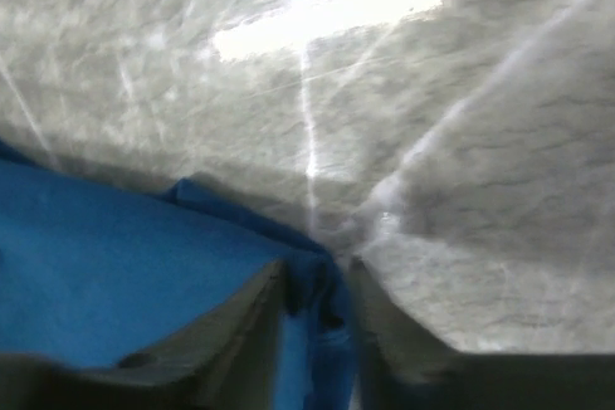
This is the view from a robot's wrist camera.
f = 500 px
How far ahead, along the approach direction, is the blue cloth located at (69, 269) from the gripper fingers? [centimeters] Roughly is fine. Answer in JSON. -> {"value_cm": 3}
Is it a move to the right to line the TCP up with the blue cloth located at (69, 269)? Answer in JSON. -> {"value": false}
